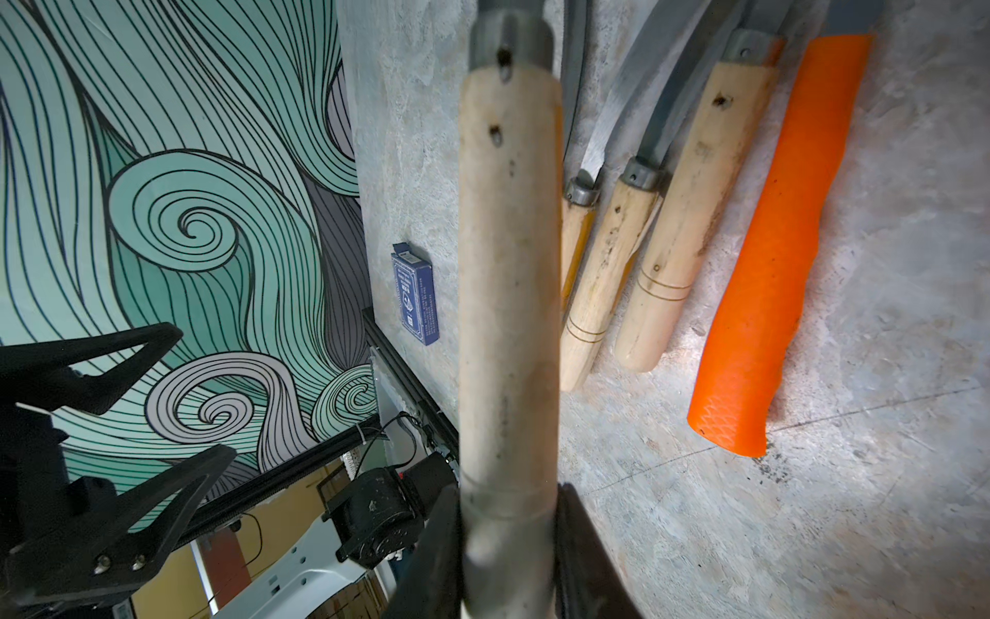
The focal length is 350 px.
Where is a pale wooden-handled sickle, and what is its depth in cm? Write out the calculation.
Location: (509, 295)
Endpoints: (459, 309), (561, 309)
Span in the image = 561 − 459 = 102 px
Real span ≈ 2.0 cm
Distance from the camera = focal length × real span / span in the image = 350 × 2.0 / 102 = 6.9 cm
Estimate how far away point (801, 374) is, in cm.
14.3
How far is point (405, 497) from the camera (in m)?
0.422
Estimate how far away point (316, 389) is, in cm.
66.2
